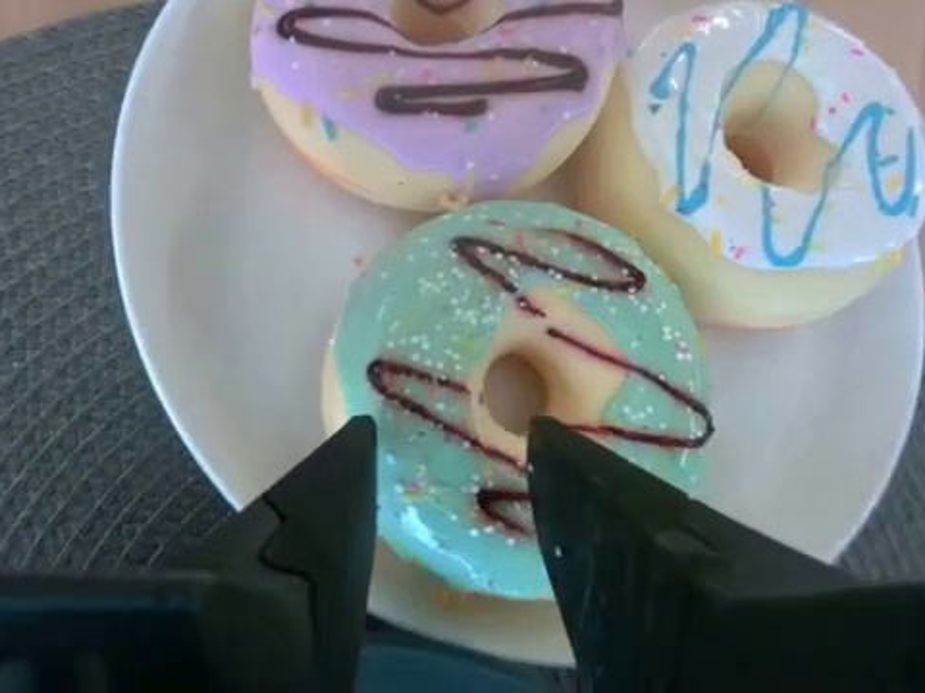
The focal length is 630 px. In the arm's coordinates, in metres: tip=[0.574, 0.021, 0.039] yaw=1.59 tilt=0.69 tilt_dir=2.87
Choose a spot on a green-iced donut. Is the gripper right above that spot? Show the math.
Green-iced donut: at (525, 385)
Where the gripper would land: (440, 453)
Gap right in the picture ≈ 0.021 m
Gap up in the picture ≈ 0.016 m
Picture right, in the arm's axes = (cos(yaw), sin(yaw)) = (cos(1.59), sin(1.59)) = (-0.019, 1.000)
Picture up, in the arm's axes = (-sin(yaw), cos(yaw)) = (-1.000, -0.019)
Move = gap right × picture right + gap up × picture up = 0.021 × (-0.019, 1.000) + 0.016 × (-1.000, -0.019) = (-0.016, 0.021) m
New position = tip + move = (0.574, 0.021) + (-0.016, 0.021) = (0.558, 0.042) m
Distance to move = √((-0.016)² + 0.021²) = 0.026 m
Lined up (within 0.02 m)? 0.026 ≥ 0.02, so no
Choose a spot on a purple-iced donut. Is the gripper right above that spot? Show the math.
Purple-iced donut: at (428, 87)
Where the gripper would land: (440, 453)
Gap right in the picture ≈ -0.003 m
Gap up in the picture ≈ 0.071 m
Picture right, in the arm's axes = (cos(yaw), sin(yaw)) = (cos(1.59), sin(1.59)) = (-0.019, 1.000)
Picture up, in the arm's axes = (-sin(yaw), cos(yaw)) = (-1.000, -0.019)
Move = gap right × picture right + gap up × picture up = -0.003 × (-0.019, 1.000) + 0.071 × (-1.000, -0.019) = (-0.071, -0.004) m
New position = tip + move = (0.574, 0.021) + (-0.071, -0.004) = (0.503, 0.017) m
Distance to move = √((-0.071)² + (-0.004)²) = 0.071 m
Lined up (within 0.02 m)? 0.071 ≥ 0.02, so no
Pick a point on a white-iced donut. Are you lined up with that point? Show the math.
White-iced donut: at (767, 143)
Where the gripper would land: (440, 453)
Gap right in the picture ≈ 0.089 m
Gap up in the picture ≈ 0.079 m
Picture right, in the arm's axes = (cos(yaw), sin(yaw)) = (cos(1.59), sin(1.59)) = (-0.019, 1.000)
Picture up, in the arm's axes = (-sin(yaw), cos(yaw)) = (-1.000, -0.019)
Move = gap right × picture right + gap up × picture up = 0.089 × (-0.019, 1.000) + 0.079 × (-1.000, -0.019) = (-0.081, 0.087) m
New position = tip + move = (0.574, 0.021) + (-0.081, 0.087) = (0.493, 0.108) m
Distance to move = √((-0.081)² + 0.087²) = 0.119 m
Lined up (within 0.02 m)? 0.119 ≥ 0.02, so no
